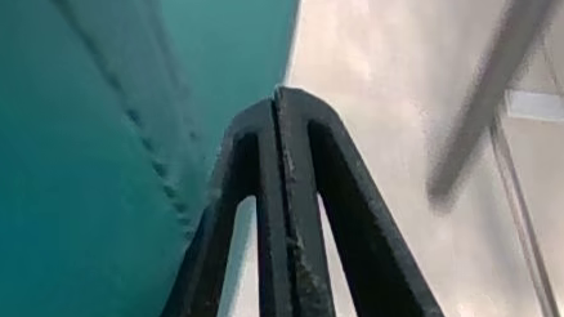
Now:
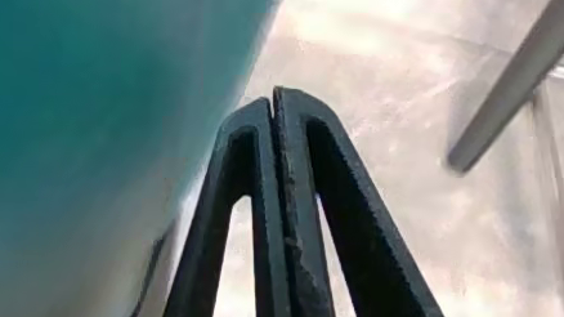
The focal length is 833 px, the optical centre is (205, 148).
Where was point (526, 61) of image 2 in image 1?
[480, 98]
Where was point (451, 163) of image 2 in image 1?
[431, 197]
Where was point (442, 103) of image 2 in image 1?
[417, 145]
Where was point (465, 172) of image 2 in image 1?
[445, 203]
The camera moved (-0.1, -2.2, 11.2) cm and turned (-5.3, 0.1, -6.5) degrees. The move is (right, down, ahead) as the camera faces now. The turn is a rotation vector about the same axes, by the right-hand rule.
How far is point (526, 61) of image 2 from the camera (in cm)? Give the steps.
Match in image 1: (480, 98)
Lens distortion: small
Corrected for the turn = (480, 98) rotated by (5.3, -0.1, 6.5) degrees = (489, 52)
Disparity in x = 489 - 526 = -37 px
Pixels from centre = 489 - 205 = 284 px
Depth = (focal length × move right - pixels from centre × move ahead) / disparity = (833 × (-0.1) - 284 × 11.2) / (-37) = (-83.3 - 3180.8) / (-37) = -3264.1 / (-37) = 88.2 cm
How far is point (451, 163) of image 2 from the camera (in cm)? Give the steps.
Match in image 1: (431, 197)
Lens distortion: small
Corrected for the turn = (431, 197) rotated by (5.3, -0.1, 6.5) degrees = (426, 145)
Disparity in x = 426 - 451 = -25 px
Pixels from centre = 426 - 205 = 221 px
Depth = (focal length × move right - pixels from centre × move ahead) / disparity = (833 × (-0.1) - 221 × 11.2) / (-25) = (-83.3 - 2475.2) / (-25) = -2558.5 / (-25) = 102.3 cm
